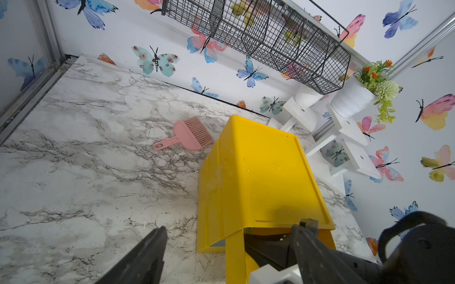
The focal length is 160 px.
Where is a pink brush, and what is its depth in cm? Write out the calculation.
Pixel: (186, 135)
Edge pixels: (158, 151), (205, 127)
Span in pixels = sqrt((205 - 158)^2 + (151 - 127)^2) = 53 px
Physical span ≈ 17.6 cm
Distance = focal length * physical span / span in pixels = 160 * 17.6 / 53 = 53.1 cm
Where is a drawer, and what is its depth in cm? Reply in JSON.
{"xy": [235, 256], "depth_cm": 20.4}
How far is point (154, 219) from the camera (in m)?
0.352
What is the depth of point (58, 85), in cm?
41.6
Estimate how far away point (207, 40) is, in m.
0.547
